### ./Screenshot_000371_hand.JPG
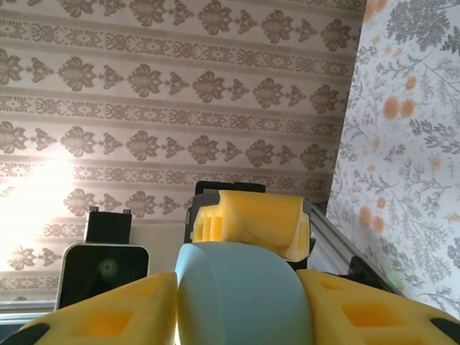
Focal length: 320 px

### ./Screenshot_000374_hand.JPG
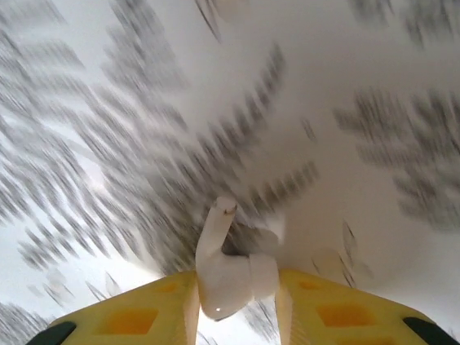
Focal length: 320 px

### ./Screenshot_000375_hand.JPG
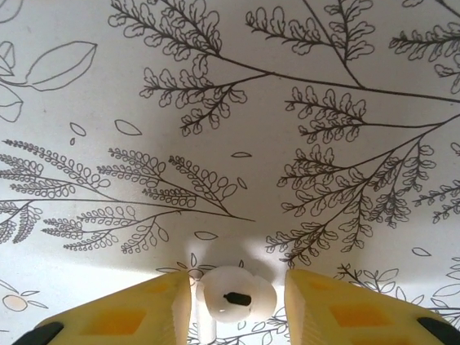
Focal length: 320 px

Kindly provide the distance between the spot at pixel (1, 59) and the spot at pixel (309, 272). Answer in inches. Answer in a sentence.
A straight line from the spot at pixel (1, 59) to the spot at pixel (309, 272) would be 3.7 in long.
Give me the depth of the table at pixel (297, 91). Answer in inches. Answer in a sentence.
In this image, the depth of the table at pixel (297, 91) is roughly 2.9 in.
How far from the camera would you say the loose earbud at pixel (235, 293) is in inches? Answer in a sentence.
The distance between the lens and the loose earbud at pixel (235, 293) is 3.5 in.
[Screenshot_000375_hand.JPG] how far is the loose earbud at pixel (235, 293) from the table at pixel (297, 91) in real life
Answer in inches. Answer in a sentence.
The estimated distance from the loose earbud at pixel (235, 293) to the table at pixel (297, 91) is 2.2 in.
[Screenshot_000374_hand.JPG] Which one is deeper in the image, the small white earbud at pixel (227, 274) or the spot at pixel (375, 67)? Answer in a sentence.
As for the spot at pixel (375, 67) and the small white earbud at pixel (227, 274), the farther away is the small white earbud at pixel (227, 274).
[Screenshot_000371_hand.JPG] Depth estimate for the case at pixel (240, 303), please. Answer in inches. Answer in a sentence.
Looking through the camera, the case at pixel (240, 303) is about 2.8 in away.
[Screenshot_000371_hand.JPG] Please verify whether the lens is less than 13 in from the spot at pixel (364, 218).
No.
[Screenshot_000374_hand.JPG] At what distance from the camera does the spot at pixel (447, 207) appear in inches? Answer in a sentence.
From where the picture was taken, the spot at pixel (447, 207) is about 3.1 in away.
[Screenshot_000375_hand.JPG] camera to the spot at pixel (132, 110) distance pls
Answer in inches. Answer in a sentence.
Measured from the camera, the spot at pixel (132, 110) is 3.1 in away.
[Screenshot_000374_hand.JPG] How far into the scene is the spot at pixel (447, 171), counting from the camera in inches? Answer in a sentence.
The spot at pixel (447, 171) has a depth from the camera of 2.9 in.
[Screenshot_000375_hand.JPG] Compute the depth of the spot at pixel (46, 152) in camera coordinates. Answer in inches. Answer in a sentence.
Looking through the camera, the spot at pixel (46, 152) is about 3.3 in away.
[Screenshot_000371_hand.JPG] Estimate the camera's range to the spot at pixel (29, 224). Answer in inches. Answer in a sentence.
The camera is separated from the spot at pixel (29, 224) by 28.6 in.
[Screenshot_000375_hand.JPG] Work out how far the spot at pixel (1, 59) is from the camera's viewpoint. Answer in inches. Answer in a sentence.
The distance from the camera to the spot at pixel (1, 59) is 3.0 in.
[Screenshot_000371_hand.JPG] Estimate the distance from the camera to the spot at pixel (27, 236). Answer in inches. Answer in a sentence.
The camera is separated from the spot at pixel (27, 236) by 28.9 in.
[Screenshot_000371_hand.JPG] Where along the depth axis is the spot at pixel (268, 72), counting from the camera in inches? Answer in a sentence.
The depth of the spot at pixel (268, 72) is 27.6 in.
